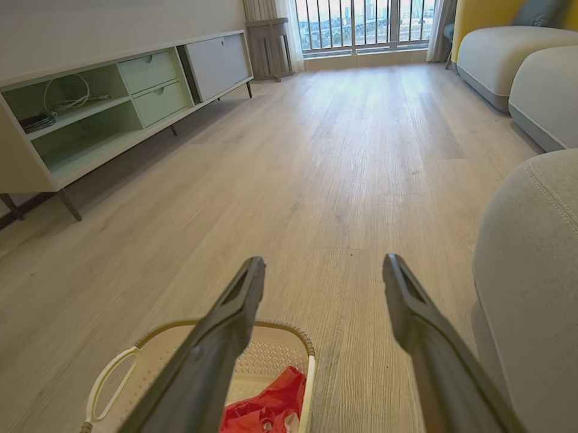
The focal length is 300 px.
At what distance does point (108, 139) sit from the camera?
4.915 ft

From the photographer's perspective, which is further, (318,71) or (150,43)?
(318,71)

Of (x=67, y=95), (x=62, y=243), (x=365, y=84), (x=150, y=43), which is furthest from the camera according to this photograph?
(x=365, y=84)

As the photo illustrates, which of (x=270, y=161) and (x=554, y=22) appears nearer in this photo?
(x=270, y=161)

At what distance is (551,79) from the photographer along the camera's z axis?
1033 mm

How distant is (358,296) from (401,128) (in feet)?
4.07

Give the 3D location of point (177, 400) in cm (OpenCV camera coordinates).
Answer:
(-2.3, 3.9, 6.6)

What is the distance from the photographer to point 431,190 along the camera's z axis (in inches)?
40.93

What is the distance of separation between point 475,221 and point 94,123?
1788 millimetres

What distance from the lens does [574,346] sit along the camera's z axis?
0.842ft

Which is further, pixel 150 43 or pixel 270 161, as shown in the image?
pixel 150 43

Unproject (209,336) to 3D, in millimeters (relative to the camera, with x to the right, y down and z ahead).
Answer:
(-21, 32, 83)

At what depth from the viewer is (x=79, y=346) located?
74.0cm

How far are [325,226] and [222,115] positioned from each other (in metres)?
1.85

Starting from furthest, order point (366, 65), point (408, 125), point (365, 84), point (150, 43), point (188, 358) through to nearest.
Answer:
point (366, 65) → point (365, 84) → point (150, 43) → point (408, 125) → point (188, 358)

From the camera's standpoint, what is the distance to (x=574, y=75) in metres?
0.90

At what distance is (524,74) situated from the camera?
1.25 meters

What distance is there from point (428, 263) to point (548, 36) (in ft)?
5.40

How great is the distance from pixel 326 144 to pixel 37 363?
1.36 metres

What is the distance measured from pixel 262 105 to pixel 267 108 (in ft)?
0.39

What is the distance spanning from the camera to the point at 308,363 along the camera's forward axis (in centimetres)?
42.3

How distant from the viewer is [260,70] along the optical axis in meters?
3.62

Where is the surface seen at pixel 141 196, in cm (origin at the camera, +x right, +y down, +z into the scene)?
(-64.4, -8.7, 139.5)
